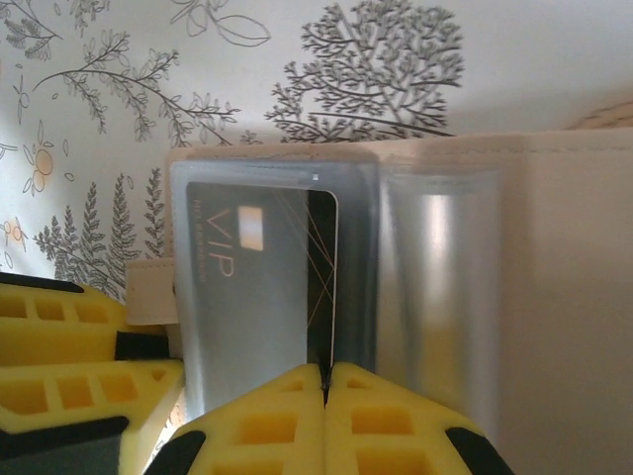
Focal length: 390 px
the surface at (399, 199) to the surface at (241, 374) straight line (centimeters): 7.0
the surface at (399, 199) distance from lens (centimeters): 9.0
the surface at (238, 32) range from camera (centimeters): 11.7
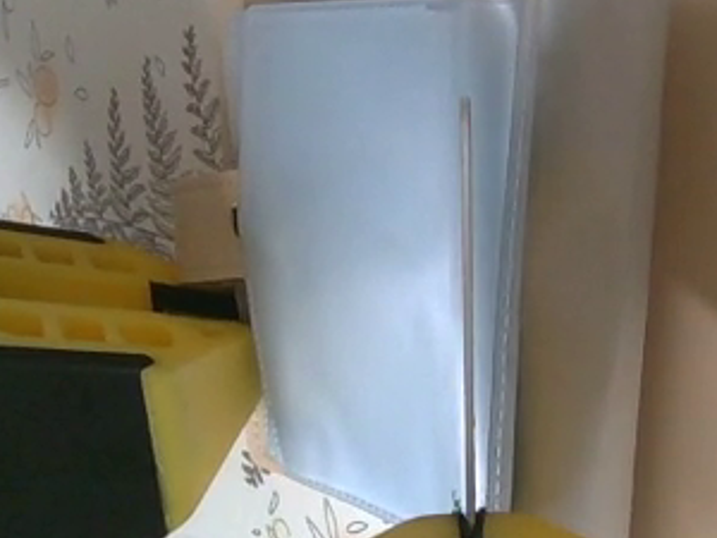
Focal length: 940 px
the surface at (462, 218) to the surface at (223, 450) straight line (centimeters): 8.5
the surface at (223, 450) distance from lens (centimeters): 19.2
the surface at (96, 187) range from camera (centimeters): 25.5
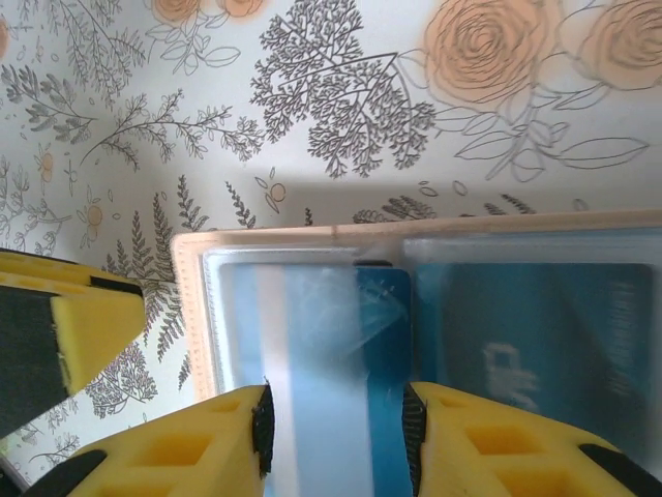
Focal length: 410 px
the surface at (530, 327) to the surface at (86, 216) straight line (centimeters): 23.1
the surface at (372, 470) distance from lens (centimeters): 13.3
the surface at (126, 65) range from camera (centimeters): 20.7
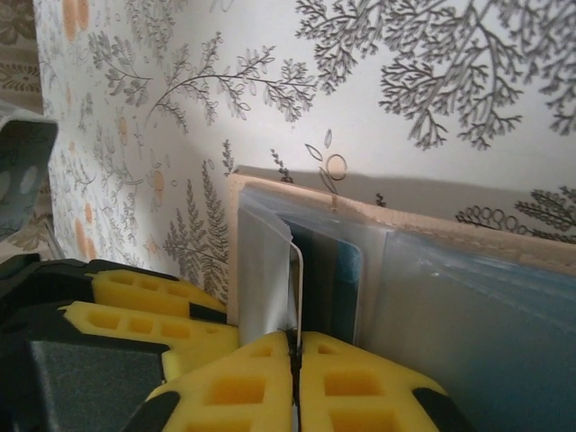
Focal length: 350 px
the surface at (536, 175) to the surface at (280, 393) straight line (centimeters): 6.2
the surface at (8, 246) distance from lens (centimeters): 49.0
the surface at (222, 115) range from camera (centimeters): 13.7
